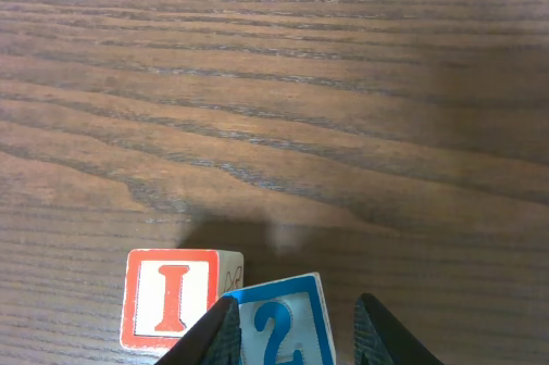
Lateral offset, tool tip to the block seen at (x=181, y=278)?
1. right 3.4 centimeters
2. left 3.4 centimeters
2
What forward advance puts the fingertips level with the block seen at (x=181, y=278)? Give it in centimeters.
1.4 centimeters
